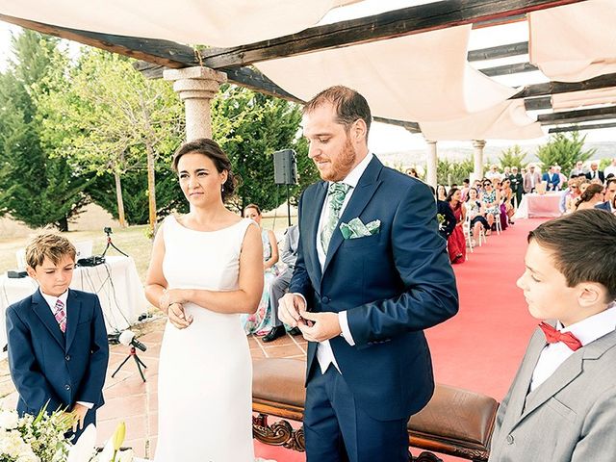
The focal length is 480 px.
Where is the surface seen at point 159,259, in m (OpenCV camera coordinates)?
(-0.73, 0.14, 2.35)

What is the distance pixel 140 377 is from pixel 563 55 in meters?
5.01

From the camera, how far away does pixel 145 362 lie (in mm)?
4848

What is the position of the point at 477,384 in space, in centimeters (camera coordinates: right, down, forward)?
(141, 128, 397)

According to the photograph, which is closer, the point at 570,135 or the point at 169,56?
the point at 169,56

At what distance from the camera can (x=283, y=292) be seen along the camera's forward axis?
5.88m

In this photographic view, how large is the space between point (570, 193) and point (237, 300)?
11108 mm

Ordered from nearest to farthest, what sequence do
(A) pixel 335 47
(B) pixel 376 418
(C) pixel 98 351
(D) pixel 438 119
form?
(B) pixel 376 418, (C) pixel 98 351, (A) pixel 335 47, (D) pixel 438 119

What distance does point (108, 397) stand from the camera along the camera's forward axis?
406 centimetres

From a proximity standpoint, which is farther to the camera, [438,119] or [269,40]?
[438,119]

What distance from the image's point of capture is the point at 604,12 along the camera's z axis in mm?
3680

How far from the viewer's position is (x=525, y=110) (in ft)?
29.6

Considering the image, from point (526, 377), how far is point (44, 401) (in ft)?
6.72

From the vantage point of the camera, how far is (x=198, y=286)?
88.6 inches

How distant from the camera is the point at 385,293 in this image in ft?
5.41

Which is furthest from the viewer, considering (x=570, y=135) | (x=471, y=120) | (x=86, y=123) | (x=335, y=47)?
(x=570, y=135)

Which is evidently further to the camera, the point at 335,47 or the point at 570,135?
the point at 570,135

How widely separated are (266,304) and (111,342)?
183cm

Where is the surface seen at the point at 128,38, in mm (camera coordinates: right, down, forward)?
(-1532, -1638, 4074)

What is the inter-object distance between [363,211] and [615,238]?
0.73 meters

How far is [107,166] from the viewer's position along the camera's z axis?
1633cm

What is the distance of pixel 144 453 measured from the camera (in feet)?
10.2

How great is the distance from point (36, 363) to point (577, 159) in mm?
27285
